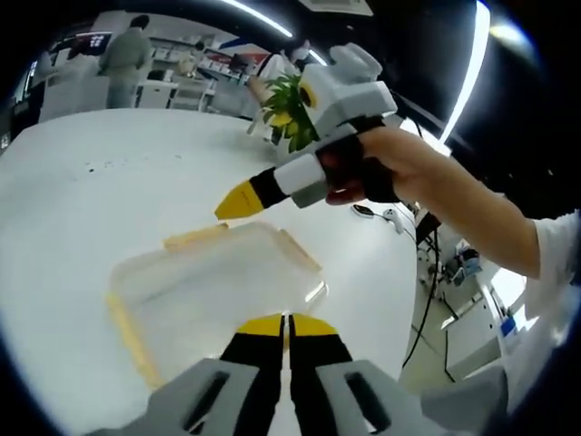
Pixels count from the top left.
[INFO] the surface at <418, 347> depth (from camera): 49.6 inches
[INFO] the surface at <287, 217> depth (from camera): 15.2 inches
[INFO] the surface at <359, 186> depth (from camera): 7.0 inches
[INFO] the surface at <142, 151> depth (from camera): 12.8 inches
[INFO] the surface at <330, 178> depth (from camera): 5.4 inches
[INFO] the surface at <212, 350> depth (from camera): 5.6 inches
